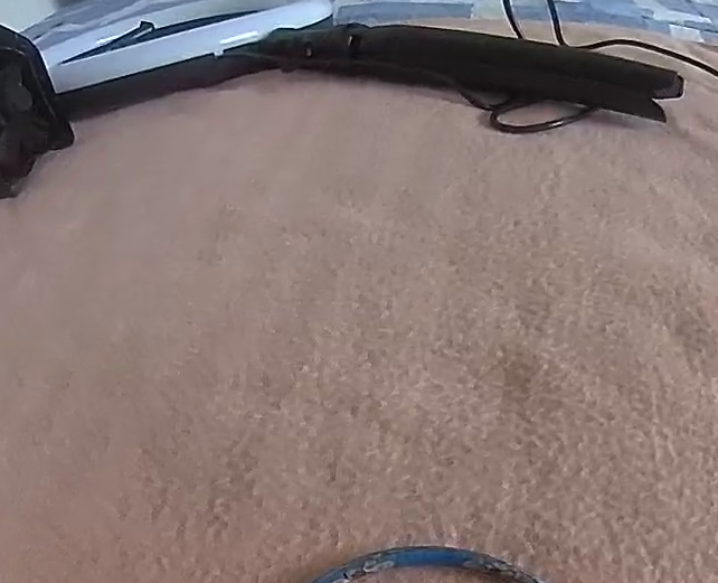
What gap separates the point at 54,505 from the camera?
152 millimetres

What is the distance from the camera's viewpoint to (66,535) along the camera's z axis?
0.143m

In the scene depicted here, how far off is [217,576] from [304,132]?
0.742 ft

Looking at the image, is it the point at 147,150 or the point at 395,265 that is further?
the point at 147,150

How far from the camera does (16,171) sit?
33.3 cm

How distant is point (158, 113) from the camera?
0.374 metres

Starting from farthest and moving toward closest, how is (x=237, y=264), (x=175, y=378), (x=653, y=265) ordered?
(x=237, y=264) → (x=653, y=265) → (x=175, y=378)

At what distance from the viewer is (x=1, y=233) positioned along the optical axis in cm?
28.8

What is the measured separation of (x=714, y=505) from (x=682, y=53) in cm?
34.9

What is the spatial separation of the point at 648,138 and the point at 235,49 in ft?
0.781

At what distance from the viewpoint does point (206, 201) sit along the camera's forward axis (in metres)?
0.269

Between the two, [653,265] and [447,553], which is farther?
[653,265]

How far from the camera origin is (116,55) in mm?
382

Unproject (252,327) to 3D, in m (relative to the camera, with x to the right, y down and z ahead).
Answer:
(-0.030, 0.009, 0.195)

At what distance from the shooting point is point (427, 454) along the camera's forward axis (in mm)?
149

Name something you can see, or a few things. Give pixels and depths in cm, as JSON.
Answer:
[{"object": "black hair straightener", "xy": [484, 62], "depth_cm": 32.8}]

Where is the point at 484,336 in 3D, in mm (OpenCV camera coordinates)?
(33, 11, 181)

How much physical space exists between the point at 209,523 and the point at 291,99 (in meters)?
0.265
